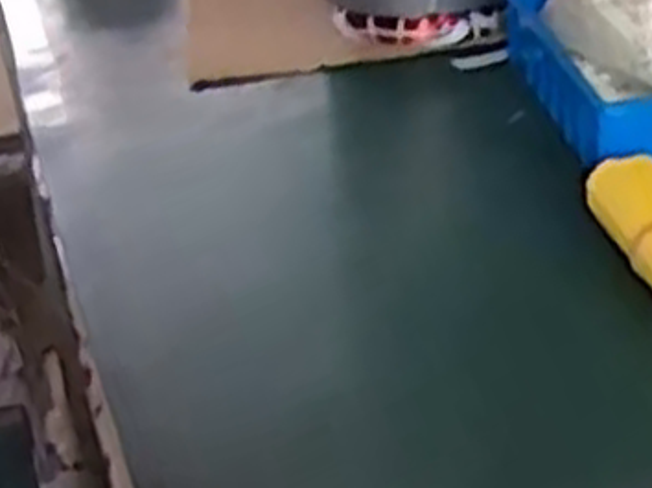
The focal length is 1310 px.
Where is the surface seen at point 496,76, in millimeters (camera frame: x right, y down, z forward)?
(125, -123, 954)

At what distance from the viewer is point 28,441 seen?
1247mm

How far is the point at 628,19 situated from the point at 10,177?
155.8 cm

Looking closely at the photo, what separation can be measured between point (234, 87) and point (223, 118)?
31mm

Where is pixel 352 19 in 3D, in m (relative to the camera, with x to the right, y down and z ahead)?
(0.021, -0.176, 1.014)

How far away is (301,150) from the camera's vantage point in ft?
2.915

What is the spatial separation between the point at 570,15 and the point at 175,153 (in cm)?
28.0

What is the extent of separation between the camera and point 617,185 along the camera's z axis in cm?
72.0

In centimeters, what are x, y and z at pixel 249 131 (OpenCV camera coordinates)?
(-5.4, -8.0, 92.0)

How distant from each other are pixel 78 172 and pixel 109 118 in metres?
0.069

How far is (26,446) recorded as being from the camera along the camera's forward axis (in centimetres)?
124.6

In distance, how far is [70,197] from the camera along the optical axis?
845 millimetres

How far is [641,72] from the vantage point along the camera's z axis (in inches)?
32.15

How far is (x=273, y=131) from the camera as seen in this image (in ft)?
2.997

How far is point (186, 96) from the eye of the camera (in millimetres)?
940

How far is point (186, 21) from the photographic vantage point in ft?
3.615
